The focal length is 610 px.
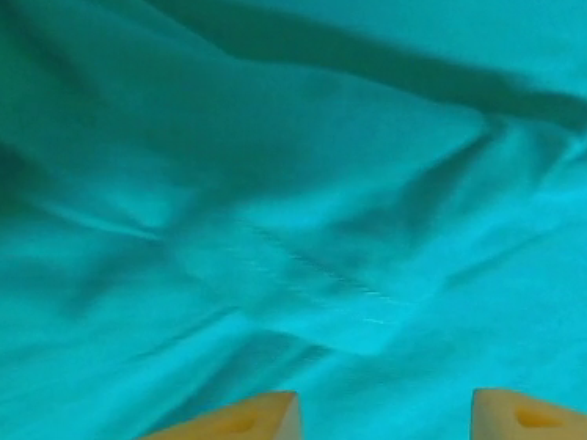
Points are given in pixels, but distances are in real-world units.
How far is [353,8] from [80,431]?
0.392 ft

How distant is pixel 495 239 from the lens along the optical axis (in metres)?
0.159

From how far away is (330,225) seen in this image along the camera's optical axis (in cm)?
14.8

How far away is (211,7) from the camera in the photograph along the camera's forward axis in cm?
14.3

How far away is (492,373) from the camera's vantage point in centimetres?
16.6

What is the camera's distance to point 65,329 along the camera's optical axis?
141 millimetres

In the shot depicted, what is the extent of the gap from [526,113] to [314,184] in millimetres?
63

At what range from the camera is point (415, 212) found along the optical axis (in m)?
0.151

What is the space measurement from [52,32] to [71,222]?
0.041 meters

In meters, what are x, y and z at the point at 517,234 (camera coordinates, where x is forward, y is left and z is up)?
(0.160, -0.061, -0.004)

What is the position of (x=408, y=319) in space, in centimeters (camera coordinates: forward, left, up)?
(16.0, -3.1, -2.6)

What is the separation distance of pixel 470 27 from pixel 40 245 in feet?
0.377

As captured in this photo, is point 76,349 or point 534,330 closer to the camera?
point 76,349

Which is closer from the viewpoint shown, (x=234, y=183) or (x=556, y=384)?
(x=234, y=183)

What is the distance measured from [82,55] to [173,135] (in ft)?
0.084

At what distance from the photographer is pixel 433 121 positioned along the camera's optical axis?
0.494 feet

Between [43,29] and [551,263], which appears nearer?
[43,29]

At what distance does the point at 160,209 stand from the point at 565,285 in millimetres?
111

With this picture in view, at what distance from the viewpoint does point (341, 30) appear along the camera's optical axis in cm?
14.8

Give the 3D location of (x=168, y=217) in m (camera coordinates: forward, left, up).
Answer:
(0.142, 0.028, 0.001)

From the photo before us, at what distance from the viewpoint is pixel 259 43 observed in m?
0.146
